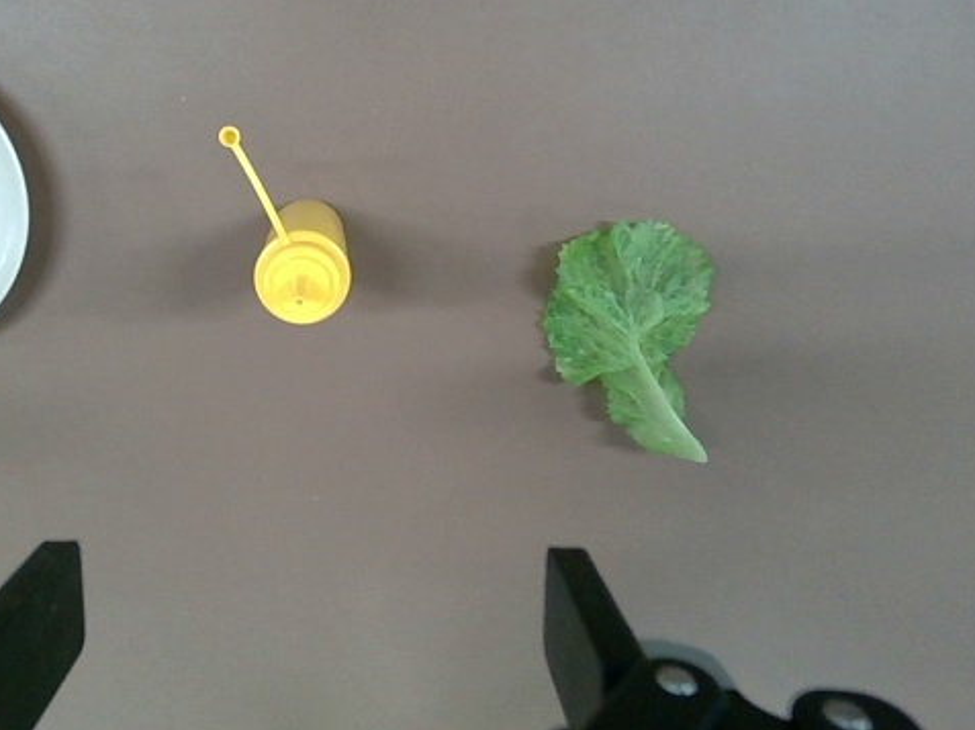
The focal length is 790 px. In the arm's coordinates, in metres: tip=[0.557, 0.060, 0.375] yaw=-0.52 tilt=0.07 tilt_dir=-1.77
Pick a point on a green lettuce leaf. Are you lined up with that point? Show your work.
Green lettuce leaf: at (628, 299)
Going straight down, the gripper lands at: (335, 314)
Error right in the picture ~ 0.192 m
Error up in the picture ~ -0.025 m
Picture right, in the arm's axes = (cos(yaw), sin(yaw)) = (cos(-0.52), sin(-0.52)) = (0.868, -0.497)
Picture up, in the arm's axes = (-sin(yaw), cos(yaw)) = (0.497, 0.868)
Move = error right * picture right + error up * picture up = 0.192 * (0.868, -0.497) + (-0.025) * (0.497, 0.868) = (0.154, -0.117) m
Target = tip + move = (0.557, 0.060) + (0.154, -0.117) = (0.711, -0.057) m
Distance to move = sqrt(0.154**2 + (-0.117)**2) = 0.193 m
Lined up (within 0.02 m)? 0.193 >= 0.02, so no
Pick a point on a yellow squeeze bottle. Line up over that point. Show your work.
Yellow squeeze bottle: at (301, 268)
Going straight down, the gripper lands at: (335, 314)
Error right in the picture ~ -0.016 m
Error up in the picture ~ 0.023 m
Picture right, in the arm's axes = (cos(yaw), sin(yaw)) = (cos(-0.52), sin(-0.52)) = (0.868, -0.497)
Picture up, in the arm's axes = (-sin(yaw), cos(yaw)) = (0.497, 0.868)
Move = error right * picture right + error up * picture up = -0.016 * (0.868, -0.497) + 0.023 * (0.497, 0.868) = (-0.002, 0.028) m
Target = tip + move = (0.557, 0.060) + (-0.002, 0.028) = (0.555, 0.088) m
Distance to move = sqrt((-0.002)**2 + 0.028**2) = 0.028 m
Lined up before moving (within 0.02 m)? 0.028 >= 0.02, so no
